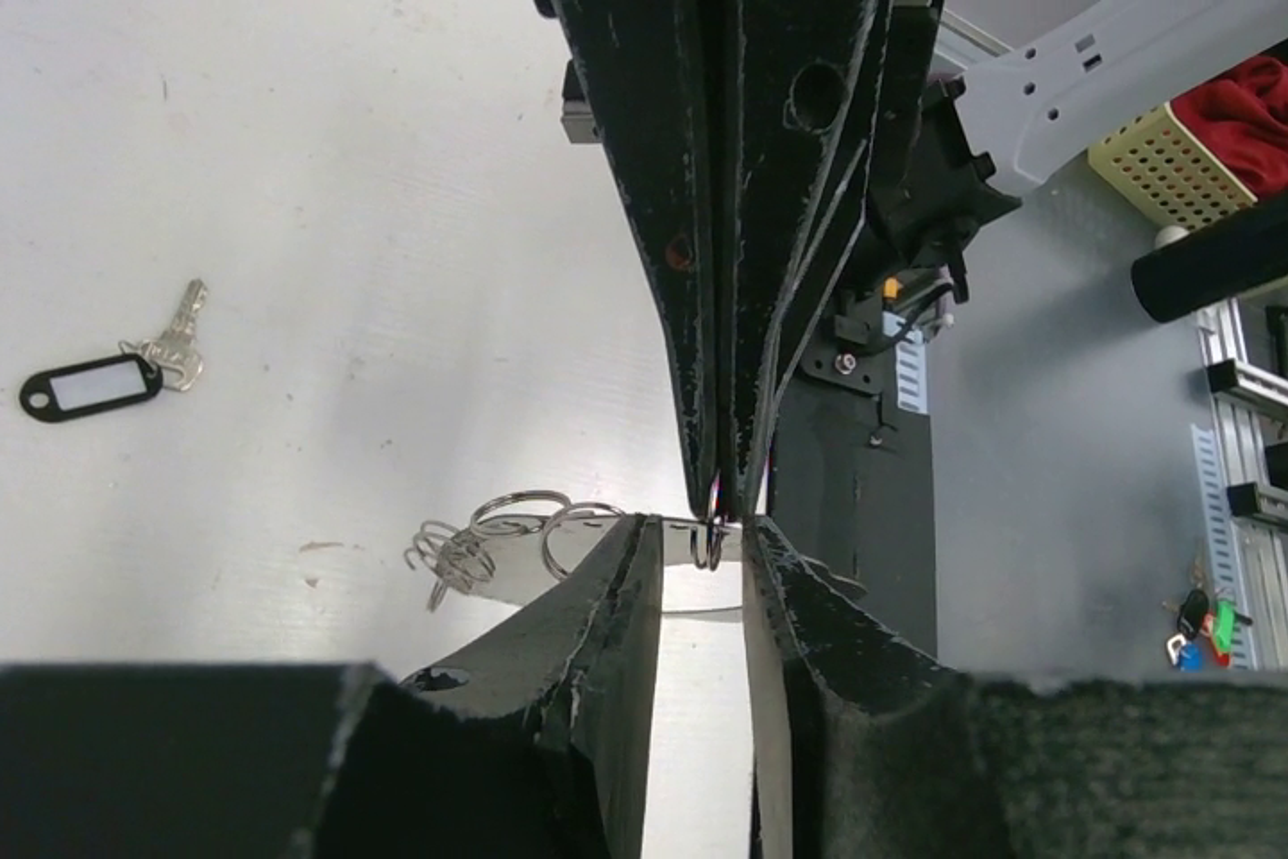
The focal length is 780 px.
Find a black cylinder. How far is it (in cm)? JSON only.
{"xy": [1281, 224], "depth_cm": 64.0}
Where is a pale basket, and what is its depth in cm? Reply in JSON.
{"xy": [1174, 161], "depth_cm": 71.3}
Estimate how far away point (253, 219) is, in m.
0.37
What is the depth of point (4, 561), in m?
0.29
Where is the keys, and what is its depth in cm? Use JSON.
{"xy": [118, 373], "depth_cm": 32.5}
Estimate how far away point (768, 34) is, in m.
0.11
